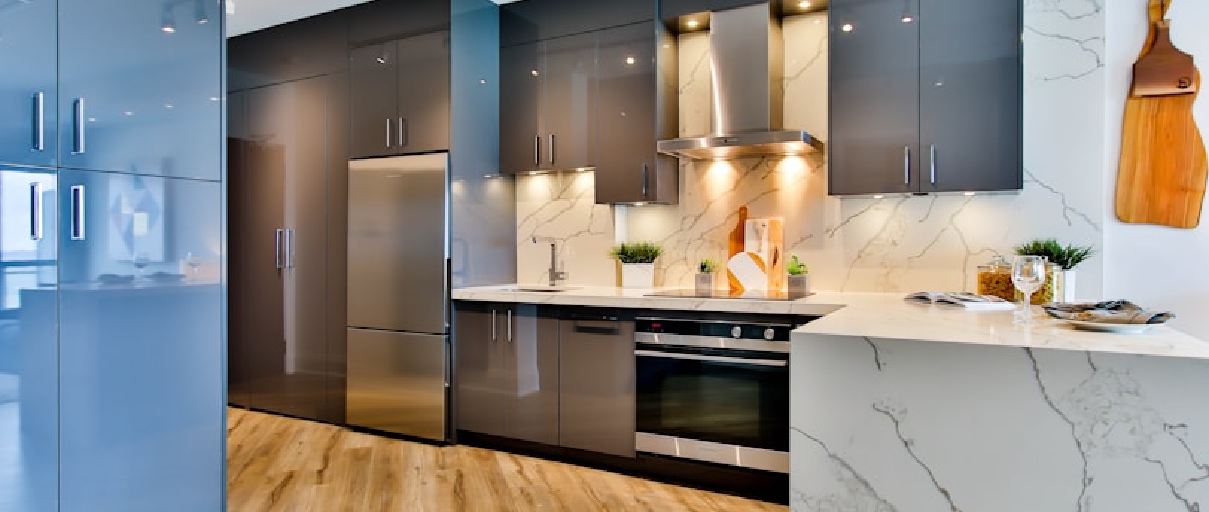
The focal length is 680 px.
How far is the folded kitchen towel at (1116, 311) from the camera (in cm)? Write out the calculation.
Edge pixels: (1043, 307), (1174, 315)
True size ≈ 34.1 cm
Size in pixels = √((1174 - 1043)² + (315 - 307)²) = 131 px
Depth = focal length × true size / size in pixels = 680 × 34.1 / 131 = 177.0 cm
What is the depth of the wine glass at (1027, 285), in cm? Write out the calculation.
Edge pixels: (1029, 255), (1027, 323)
True size ≈ 18.7 cm
Size in pixels = √((1029 - 1027)² + (323 - 255)²) = 68 px
Depth = focal length × true size / size in pixels = 680 × 18.7 / 68 = 187.0 cm
